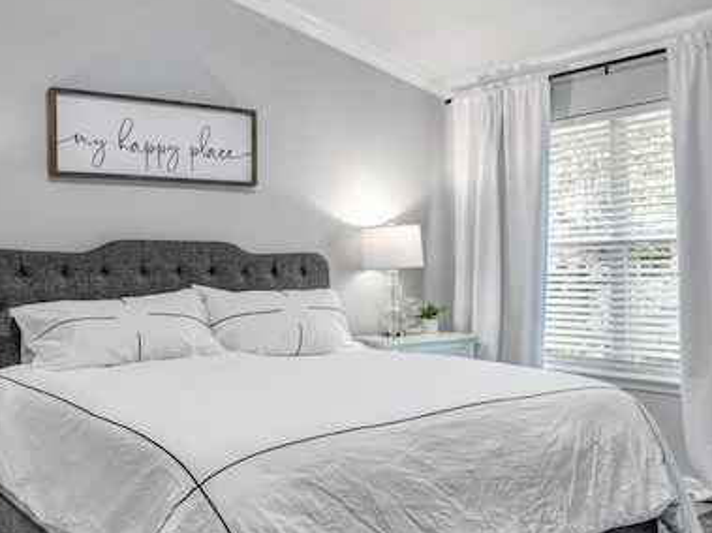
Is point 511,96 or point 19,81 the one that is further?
point 511,96

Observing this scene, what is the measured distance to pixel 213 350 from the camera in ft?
11.7

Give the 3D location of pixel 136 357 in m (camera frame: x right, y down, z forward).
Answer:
(-0.92, 0.38, 3.33)

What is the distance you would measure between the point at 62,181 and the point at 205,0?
1262mm

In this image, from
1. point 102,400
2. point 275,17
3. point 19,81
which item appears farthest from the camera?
point 275,17

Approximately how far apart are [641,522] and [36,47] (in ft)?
10.5

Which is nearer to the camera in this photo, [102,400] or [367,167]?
[102,400]

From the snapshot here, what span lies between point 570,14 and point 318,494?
319cm

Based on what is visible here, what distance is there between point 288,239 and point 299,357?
112 cm

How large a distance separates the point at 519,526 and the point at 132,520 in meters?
1.12

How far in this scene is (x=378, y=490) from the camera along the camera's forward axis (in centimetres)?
207

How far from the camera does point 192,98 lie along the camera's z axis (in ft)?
13.7

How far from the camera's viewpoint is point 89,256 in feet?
12.3

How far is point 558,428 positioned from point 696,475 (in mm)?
1889

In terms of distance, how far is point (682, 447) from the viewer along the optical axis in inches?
167

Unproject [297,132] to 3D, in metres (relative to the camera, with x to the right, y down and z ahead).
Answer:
(-0.34, -0.77, 4.65)

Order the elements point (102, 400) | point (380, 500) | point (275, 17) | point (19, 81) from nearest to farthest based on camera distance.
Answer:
1. point (380, 500)
2. point (102, 400)
3. point (19, 81)
4. point (275, 17)

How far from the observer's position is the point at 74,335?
3269mm

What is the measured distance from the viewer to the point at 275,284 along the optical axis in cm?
440

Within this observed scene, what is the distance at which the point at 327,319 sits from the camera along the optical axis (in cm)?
402

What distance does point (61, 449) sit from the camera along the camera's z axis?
7.98ft

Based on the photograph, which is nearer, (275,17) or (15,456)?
(15,456)

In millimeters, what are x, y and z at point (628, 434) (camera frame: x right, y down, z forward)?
(918, 571, 2805)
